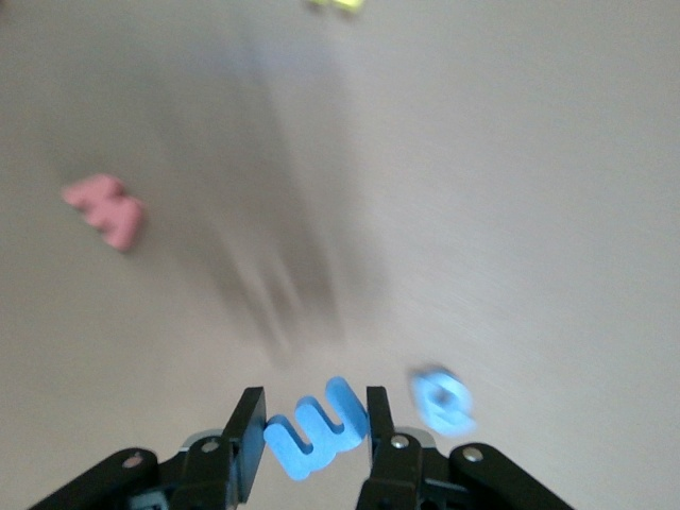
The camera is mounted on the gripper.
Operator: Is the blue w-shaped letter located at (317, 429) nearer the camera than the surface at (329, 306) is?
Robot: Yes
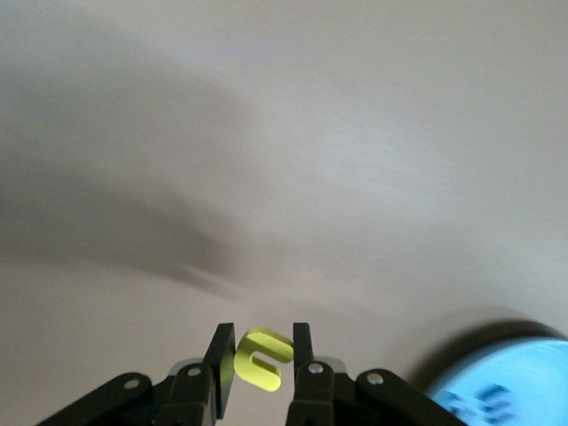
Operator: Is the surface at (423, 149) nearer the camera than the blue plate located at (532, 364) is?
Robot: Yes
